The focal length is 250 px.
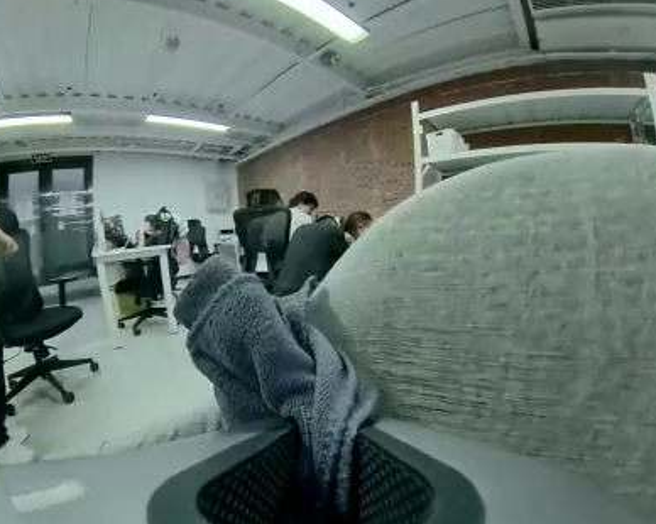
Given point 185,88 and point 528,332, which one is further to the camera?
point 185,88

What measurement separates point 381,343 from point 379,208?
3.312 m

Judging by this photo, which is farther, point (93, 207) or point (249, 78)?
point (93, 207)

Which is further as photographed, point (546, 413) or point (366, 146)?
point (366, 146)

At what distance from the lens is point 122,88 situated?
8.208ft

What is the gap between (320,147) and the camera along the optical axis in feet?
12.760

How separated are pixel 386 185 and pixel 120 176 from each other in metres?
4.755

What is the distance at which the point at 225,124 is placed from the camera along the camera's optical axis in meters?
3.827

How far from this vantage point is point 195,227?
4653mm

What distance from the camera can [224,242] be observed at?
5213 mm

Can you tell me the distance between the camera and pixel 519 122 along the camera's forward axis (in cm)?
198.6

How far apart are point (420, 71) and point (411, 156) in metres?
1.013

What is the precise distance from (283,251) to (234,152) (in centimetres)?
437.2

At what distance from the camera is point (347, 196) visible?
11.906 feet

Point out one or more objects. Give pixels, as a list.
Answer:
- cloth [279,372]

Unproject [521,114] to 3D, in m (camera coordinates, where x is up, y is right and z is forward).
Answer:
(1.336, 1.671, 1.808)

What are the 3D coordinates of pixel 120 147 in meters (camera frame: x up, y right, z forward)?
(2.155, -3.679, 3.734)

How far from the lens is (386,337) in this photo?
0.120 metres
